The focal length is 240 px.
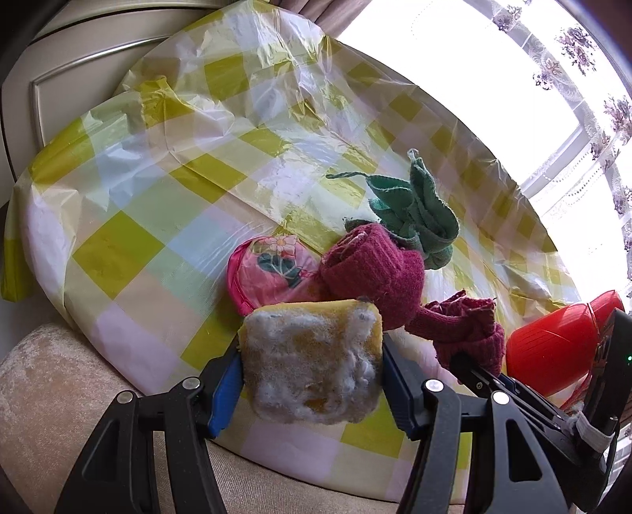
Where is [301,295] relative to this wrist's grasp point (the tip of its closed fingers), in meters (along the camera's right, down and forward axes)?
(-0.007, -0.020, 0.025)

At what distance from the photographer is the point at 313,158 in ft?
0.96

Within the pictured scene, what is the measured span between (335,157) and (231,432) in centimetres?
33.9

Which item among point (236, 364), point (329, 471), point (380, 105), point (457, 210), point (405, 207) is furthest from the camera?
point (457, 210)

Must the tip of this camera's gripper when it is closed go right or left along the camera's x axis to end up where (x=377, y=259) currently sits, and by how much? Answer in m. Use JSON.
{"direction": "right", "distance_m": 0.039}

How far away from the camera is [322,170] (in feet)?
0.94

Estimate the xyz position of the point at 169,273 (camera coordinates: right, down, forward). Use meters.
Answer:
(-0.095, 0.000, 0.142)

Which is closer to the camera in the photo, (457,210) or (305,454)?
(305,454)

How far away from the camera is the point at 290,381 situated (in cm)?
9.3

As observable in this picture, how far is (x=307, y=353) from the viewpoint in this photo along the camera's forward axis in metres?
0.10

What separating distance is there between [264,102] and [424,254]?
28.3 cm

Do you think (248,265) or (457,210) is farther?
(457,210)

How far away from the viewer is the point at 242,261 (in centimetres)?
14.6

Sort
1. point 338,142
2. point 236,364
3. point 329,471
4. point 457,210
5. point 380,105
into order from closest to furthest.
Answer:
point 236,364, point 329,471, point 338,142, point 380,105, point 457,210

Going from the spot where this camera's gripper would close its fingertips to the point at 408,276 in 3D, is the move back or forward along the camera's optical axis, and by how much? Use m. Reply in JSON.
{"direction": "forward", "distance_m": 0.021}

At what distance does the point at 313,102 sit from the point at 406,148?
211 mm

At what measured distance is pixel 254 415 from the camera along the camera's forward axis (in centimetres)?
12.2

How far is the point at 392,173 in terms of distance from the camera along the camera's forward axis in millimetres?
384

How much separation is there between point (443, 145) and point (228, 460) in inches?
23.55

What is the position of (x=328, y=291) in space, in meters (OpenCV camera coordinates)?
(0.011, 0.013, 0.161)

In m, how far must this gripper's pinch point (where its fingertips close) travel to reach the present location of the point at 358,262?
0.05

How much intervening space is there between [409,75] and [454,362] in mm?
591

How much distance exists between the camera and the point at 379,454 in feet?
0.45

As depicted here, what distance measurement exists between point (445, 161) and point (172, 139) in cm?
50.8

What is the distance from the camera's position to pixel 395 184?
8.91 inches

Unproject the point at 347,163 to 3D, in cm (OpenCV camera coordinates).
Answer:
(5.2, -15.9, 32.7)

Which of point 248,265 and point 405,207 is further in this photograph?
point 405,207
